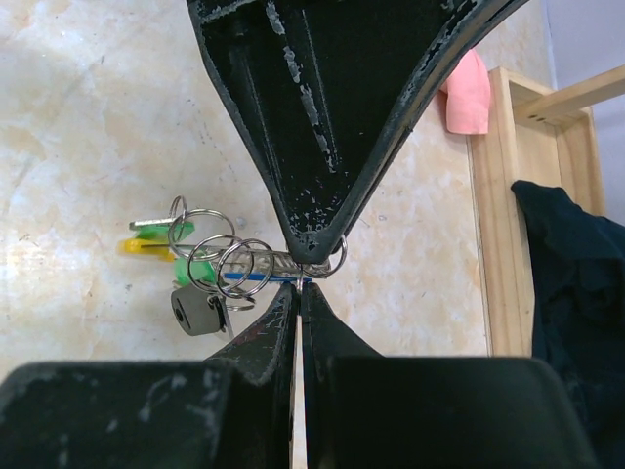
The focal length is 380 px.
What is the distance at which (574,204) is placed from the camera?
1.167 feet

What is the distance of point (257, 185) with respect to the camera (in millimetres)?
300

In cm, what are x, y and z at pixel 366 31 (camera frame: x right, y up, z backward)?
(1.3, 4.9, -9.1)

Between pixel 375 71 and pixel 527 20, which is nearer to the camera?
pixel 375 71

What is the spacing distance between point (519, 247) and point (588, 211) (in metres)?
0.233

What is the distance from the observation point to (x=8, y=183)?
0.706ft

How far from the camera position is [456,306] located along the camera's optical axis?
415 mm

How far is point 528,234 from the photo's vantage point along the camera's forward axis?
410 millimetres

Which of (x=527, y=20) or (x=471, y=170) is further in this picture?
(x=527, y=20)

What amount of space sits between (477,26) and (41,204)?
241mm

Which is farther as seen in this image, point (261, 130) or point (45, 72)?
point (45, 72)

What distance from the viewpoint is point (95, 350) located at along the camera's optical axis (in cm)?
22.8

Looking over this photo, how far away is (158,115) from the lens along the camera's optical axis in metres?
0.266

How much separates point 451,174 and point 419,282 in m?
0.138

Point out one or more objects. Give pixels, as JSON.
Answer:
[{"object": "keys", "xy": [190, 274]}, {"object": "keyring", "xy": [335, 260]}]

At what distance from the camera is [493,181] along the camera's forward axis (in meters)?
0.430

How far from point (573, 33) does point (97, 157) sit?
2.311 feet

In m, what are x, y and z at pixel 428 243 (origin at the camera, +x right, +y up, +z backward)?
(0.121, -0.006, -0.401)
